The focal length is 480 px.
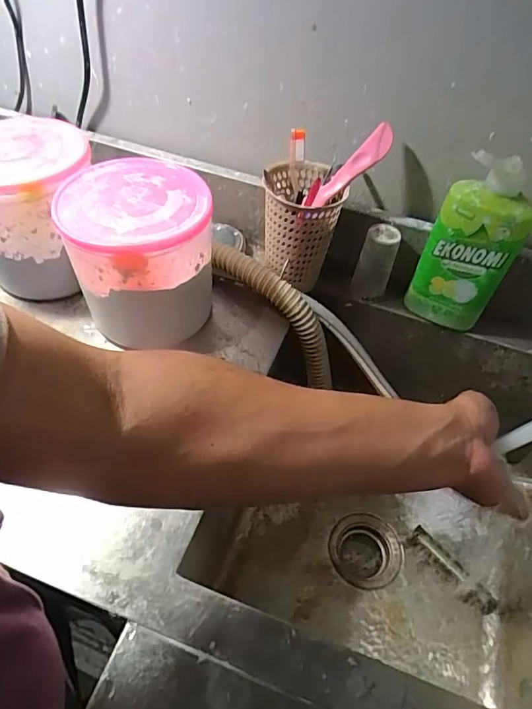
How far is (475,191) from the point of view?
49.2 centimetres

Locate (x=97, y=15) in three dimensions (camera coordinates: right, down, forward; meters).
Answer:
(-0.242, -0.486, 0.683)

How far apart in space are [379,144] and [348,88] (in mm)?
70

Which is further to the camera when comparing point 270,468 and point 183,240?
point 183,240

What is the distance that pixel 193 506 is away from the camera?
0.970ft

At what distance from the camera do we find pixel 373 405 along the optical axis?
330mm

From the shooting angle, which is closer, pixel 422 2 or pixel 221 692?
pixel 221 692

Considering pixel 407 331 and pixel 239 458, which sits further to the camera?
pixel 407 331

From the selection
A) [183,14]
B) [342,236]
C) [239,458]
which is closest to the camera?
[239,458]

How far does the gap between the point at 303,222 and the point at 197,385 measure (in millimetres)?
323

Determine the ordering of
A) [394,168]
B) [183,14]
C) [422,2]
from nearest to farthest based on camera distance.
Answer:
[422,2] → [183,14] → [394,168]

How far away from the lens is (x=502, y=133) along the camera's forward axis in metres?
0.509

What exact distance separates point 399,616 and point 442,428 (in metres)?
0.482

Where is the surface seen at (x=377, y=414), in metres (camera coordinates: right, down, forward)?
(0.076, 0.041, 0.323)

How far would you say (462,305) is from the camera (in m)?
0.590

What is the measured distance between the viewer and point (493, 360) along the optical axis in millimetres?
641

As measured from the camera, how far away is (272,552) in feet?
2.371

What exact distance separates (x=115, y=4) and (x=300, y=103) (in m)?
0.270

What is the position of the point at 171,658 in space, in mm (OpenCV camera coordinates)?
(-74, 239, 375)

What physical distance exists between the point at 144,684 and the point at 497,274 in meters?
0.530

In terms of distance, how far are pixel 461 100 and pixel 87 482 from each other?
20.11 inches

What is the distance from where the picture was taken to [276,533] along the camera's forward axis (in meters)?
0.741

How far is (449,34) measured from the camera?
46.4cm
